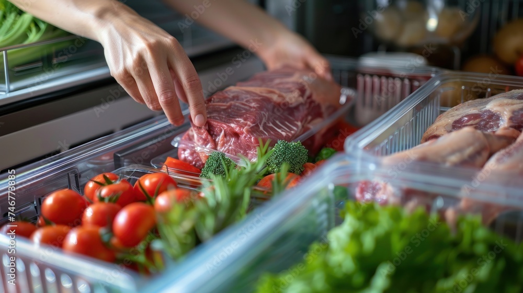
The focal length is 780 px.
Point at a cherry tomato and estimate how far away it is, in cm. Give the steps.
Location: (88, 243)
Opposite edges: (67, 234), (115, 255)
Size in the image = √((115 - 67)² + (255 - 234)²) = 52 px
Real size ≈ 4.6 cm
Depth = focal length × real size / size in the image = 780 × 4.6 / 52 = 69.0 cm
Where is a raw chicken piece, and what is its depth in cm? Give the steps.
Location: (440, 153)
Opposite edges: (355, 195), (514, 130)
Size in the image = √((514 - 355)² + (195 - 130)²) = 172 px
Real size ≈ 16.3 cm
Depth = focal length × real size / size in the image = 780 × 16.3 / 172 = 73.9 cm
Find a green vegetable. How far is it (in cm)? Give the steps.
Location: (213, 204)
Opposite edges: (166, 249), (270, 151)
Size in the image = √((270 - 166)² + (249 - 151)²) = 143 px
Real size ≈ 13.0 cm
Depth = focal length × real size / size in the image = 780 × 13.0 / 143 = 70.9 cm
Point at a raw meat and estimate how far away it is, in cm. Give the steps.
Location: (263, 114)
Opposite edges: (178, 149), (338, 85)
Size in the image = √((338 - 178)² + (149 - 85)²) = 172 px
Real size ≈ 22.3 cm
Depth = focal length × real size / size in the image = 780 × 22.3 / 172 = 101.1 cm
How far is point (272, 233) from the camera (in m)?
0.66
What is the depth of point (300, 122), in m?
1.02
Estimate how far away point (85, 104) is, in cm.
103.1
